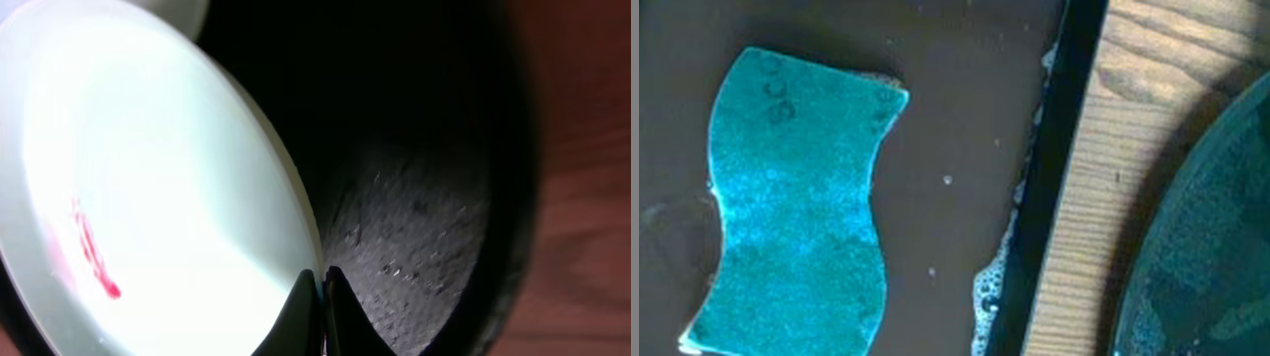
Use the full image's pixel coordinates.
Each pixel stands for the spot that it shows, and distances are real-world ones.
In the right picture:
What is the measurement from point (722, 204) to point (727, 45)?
0.065 m

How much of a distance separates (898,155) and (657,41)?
0.356 ft

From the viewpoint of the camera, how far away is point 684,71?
26.5 cm

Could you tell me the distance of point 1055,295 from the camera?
31.3cm

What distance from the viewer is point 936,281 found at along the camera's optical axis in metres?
0.292

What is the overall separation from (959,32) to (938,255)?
0.312 ft

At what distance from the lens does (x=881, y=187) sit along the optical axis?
0.286 metres

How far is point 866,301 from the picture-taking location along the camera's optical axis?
0.933 ft

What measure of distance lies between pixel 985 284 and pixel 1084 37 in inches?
4.40

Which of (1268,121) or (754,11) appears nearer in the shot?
(754,11)

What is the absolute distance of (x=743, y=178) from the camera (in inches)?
10.68

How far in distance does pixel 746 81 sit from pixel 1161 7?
19.3 cm

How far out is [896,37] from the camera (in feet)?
0.946

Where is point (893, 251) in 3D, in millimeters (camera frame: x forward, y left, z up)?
(288, 26, -30)

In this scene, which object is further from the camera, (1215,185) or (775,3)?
(1215,185)

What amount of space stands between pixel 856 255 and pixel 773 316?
0.136 ft

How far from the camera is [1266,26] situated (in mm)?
342

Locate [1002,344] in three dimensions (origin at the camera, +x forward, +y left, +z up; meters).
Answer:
(0.287, -0.018, -0.067)

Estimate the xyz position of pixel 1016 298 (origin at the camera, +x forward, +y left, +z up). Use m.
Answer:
(0.287, -0.024, -0.048)

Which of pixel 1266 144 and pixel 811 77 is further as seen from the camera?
pixel 1266 144

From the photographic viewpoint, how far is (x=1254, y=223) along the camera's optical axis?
0.332m
